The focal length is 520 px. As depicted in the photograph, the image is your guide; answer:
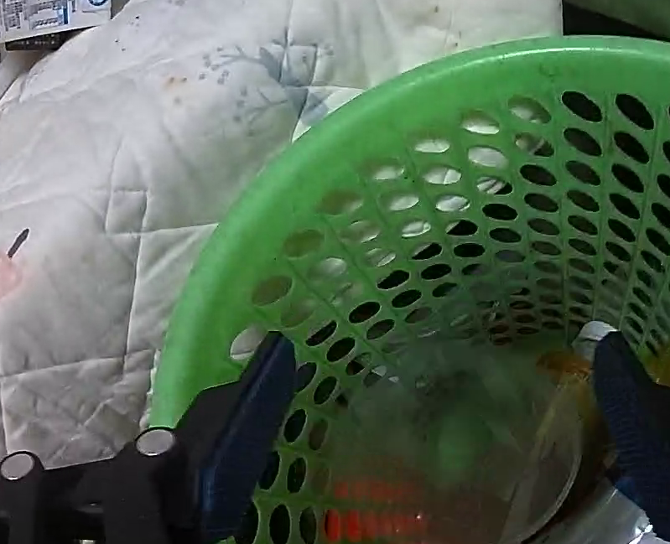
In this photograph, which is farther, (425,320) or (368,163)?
(425,320)

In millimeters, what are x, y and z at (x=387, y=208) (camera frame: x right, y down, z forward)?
(24, -29, 233)

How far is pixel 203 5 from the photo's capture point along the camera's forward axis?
0.22 meters

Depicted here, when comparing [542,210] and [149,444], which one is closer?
[149,444]

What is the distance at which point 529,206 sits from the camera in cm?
24.8

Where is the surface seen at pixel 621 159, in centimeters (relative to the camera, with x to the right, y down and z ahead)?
(12.9, -4.9, 20.4)

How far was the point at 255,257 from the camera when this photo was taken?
0.20 metres

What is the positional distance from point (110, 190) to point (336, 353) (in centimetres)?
12.9

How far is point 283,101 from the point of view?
204mm

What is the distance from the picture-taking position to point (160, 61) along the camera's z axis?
207mm

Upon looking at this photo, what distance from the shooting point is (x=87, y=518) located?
70 millimetres

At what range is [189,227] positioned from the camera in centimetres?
20.7

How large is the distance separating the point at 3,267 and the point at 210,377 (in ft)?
0.33

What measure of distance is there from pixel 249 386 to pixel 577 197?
0.21 metres

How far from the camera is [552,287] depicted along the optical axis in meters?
0.30

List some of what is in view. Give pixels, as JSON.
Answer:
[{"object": "green mesh basket", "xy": [610, 74]}, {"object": "clear plastic cup", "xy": [468, 468]}]

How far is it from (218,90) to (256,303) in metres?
0.08

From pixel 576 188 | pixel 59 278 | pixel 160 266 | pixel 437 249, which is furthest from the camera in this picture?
pixel 437 249
